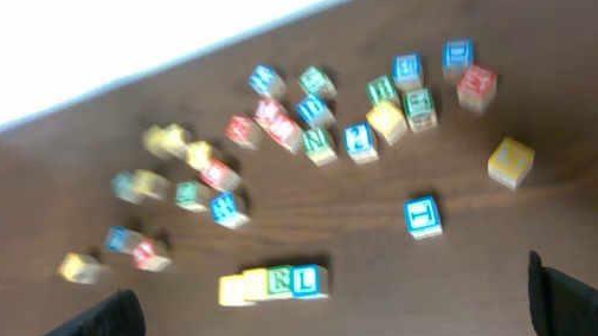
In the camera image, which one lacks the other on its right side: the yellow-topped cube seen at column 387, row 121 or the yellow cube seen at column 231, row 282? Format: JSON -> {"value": "the yellow-topped cube"}
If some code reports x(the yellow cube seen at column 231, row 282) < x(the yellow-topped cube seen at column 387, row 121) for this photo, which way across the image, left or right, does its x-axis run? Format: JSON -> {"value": "right"}
